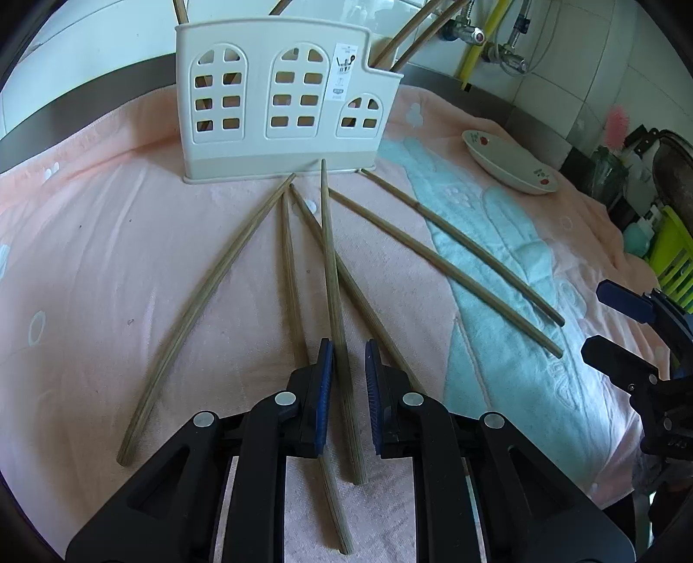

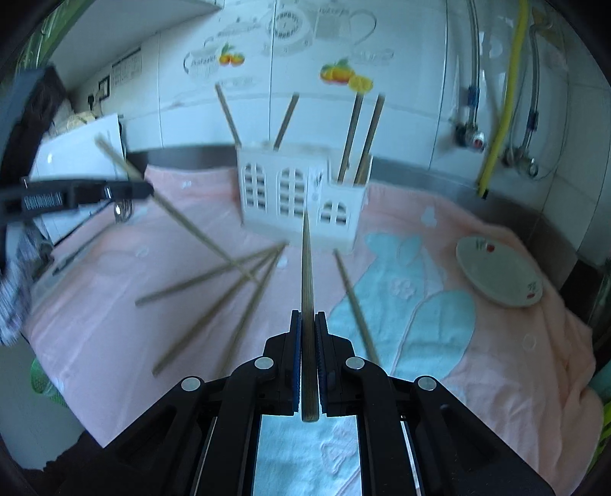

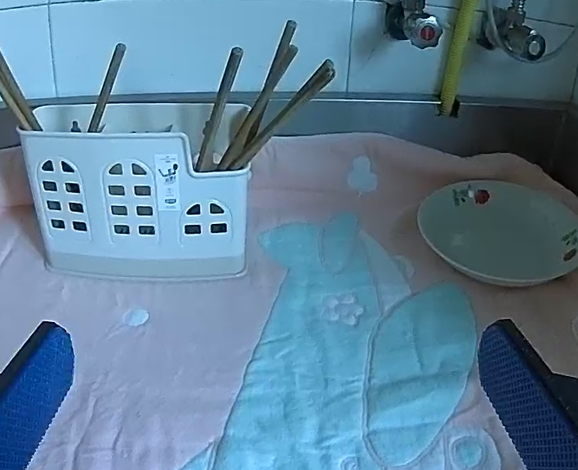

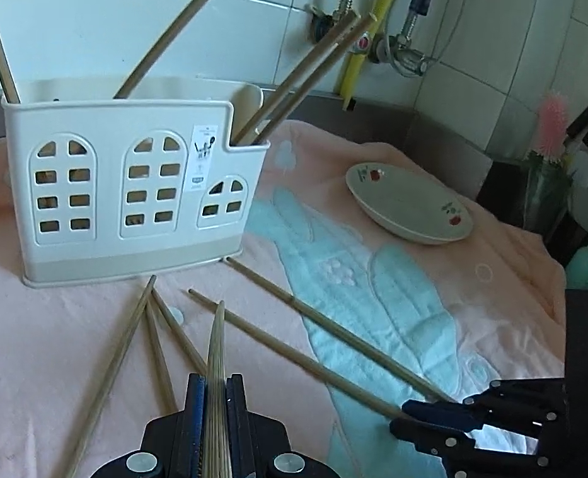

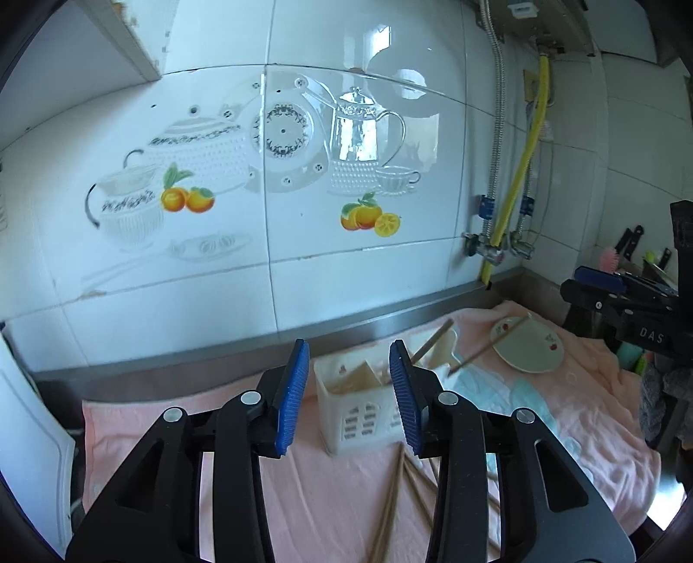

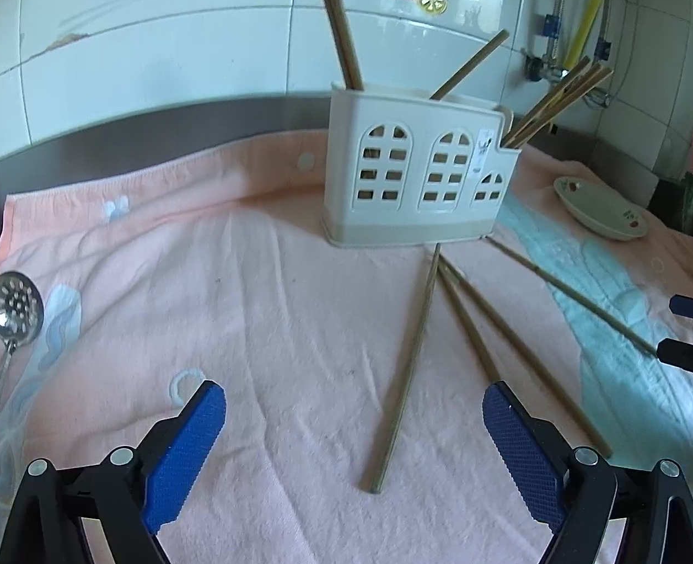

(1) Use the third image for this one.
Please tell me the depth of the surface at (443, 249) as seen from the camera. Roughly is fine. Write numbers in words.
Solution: Four hundred seventy-four millimetres
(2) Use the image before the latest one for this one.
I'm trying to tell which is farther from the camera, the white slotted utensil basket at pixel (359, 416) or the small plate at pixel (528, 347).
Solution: The small plate
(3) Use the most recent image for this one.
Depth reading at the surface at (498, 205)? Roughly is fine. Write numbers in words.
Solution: Three hundred thirty-five millimetres
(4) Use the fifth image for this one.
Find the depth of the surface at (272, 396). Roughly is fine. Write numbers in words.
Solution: Eighty millimetres
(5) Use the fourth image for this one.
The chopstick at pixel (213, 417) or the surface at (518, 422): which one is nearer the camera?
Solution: The chopstick at pixel (213, 417)
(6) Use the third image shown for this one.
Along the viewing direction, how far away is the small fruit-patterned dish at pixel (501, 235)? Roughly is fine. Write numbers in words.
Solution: Five hundred two millimetres
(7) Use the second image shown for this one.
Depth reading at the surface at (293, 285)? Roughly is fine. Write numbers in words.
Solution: Two hundred ninety millimetres
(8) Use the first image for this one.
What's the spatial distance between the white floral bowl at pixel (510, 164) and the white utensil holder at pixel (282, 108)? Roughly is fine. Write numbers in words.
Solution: Four hundred one millimetres
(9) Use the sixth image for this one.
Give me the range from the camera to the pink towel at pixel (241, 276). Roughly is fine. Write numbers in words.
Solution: Two hundred sixty-six millimetres
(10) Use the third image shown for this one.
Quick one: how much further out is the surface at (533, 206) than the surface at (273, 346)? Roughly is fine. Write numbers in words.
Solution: One hundred thirty-six millimetres
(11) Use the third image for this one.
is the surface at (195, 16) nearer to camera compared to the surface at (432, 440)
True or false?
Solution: False
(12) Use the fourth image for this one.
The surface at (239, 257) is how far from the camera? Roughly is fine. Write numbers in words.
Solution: Three hundred forty-three millimetres
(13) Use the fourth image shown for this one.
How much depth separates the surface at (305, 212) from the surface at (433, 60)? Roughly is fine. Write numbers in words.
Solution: One hundred sixty-seven millimetres
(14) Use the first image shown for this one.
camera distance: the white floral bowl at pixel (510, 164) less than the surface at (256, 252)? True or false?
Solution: False
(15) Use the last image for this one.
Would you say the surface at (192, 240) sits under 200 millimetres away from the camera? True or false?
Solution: False
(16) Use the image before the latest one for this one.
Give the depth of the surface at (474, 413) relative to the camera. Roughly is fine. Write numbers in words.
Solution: Sixty-three millimetres
